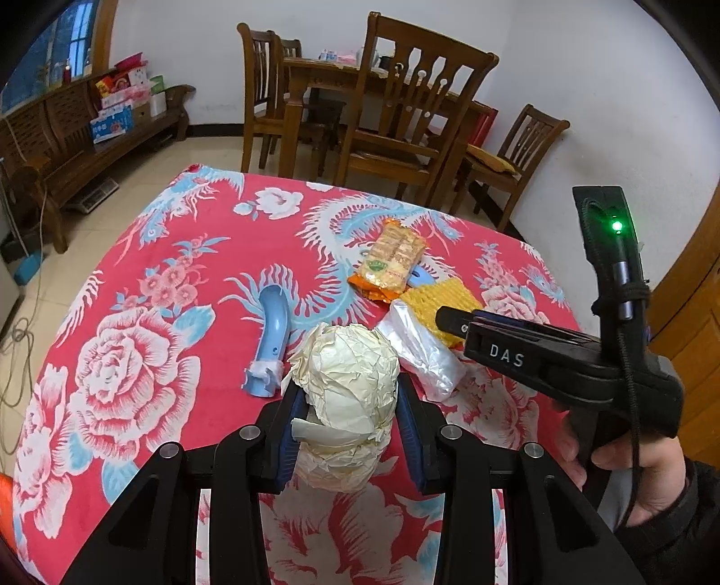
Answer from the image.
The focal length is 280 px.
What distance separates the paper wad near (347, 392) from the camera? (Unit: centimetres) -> About 9.3 cm
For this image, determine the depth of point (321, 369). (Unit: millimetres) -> About 97 mm
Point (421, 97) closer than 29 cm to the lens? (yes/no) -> No
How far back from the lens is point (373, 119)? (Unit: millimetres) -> About 838 mm
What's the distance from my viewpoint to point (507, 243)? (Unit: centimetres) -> About 38.5 cm
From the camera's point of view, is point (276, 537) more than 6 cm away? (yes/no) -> Yes
